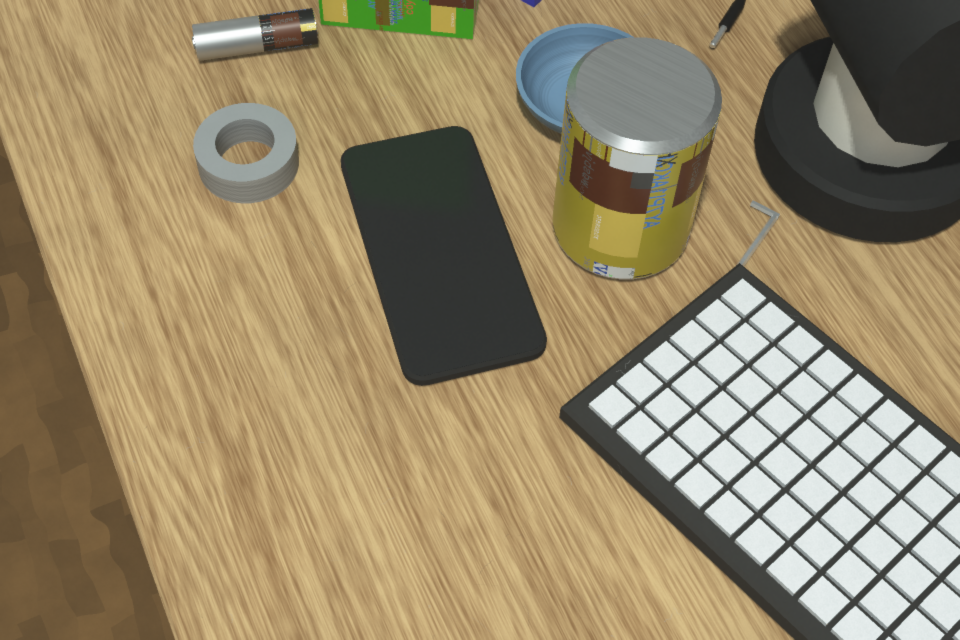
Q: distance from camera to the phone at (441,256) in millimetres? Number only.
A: 730
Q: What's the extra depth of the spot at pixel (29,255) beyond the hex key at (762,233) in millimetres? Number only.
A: 1112
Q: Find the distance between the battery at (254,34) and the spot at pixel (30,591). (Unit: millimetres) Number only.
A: 1012
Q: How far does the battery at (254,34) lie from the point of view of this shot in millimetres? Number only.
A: 800
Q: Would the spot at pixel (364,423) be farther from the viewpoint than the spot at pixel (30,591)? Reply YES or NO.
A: NO
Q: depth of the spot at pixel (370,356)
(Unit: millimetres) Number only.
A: 706
